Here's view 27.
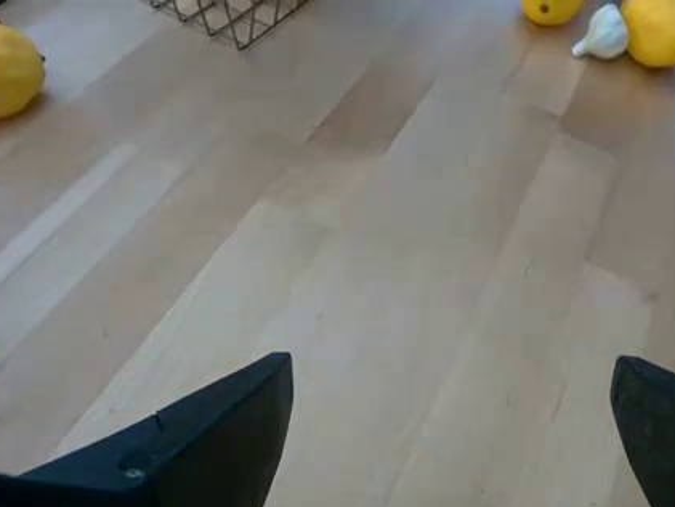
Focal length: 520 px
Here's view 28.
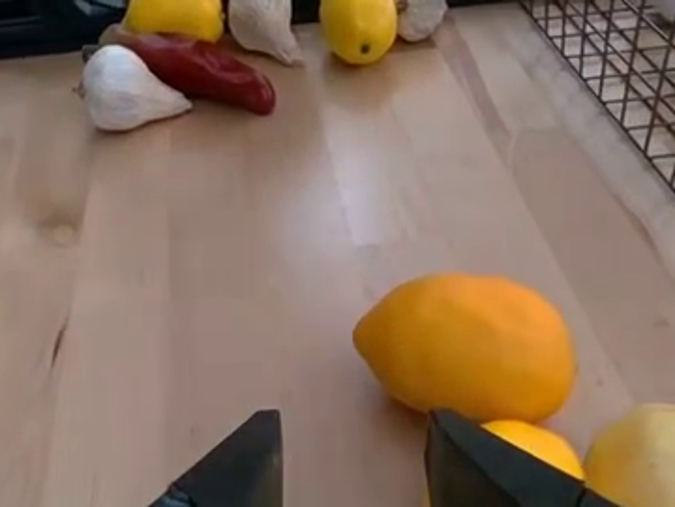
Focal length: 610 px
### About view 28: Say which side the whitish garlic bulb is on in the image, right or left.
left

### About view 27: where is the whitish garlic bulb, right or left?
right

